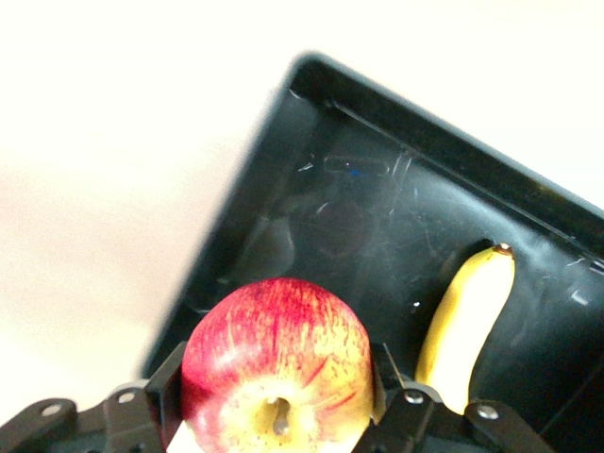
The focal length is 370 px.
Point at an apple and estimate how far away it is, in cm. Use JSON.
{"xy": [277, 375], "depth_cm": 11.3}
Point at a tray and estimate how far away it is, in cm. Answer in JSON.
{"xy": [361, 197], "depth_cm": 30.2}
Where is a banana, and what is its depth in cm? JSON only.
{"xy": [477, 294], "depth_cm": 26.4}
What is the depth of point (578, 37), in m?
0.257
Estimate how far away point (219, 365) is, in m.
0.116
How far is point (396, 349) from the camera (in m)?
0.320
